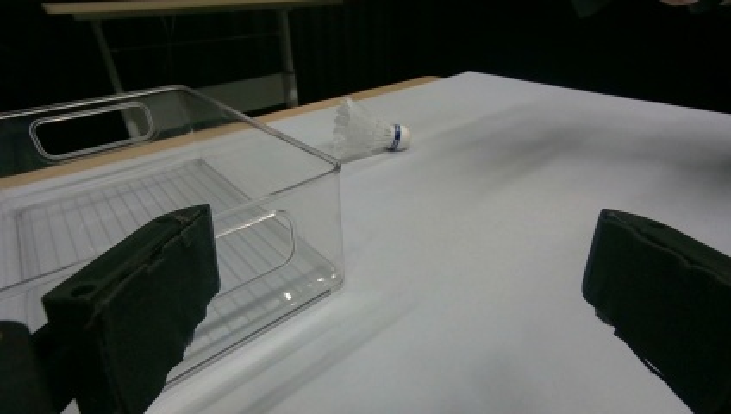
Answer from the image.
Where in the image do you see the shuttlecock, and how far from the camera (in cm)? Not visible? Then just say "N/A".
=> (366, 133), 37.3 centimetres
Let me know the depth of point (12, 200). Use cm.
=> 32.5
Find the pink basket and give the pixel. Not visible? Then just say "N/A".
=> N/A
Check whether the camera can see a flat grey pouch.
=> no
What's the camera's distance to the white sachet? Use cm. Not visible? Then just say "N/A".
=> N/A
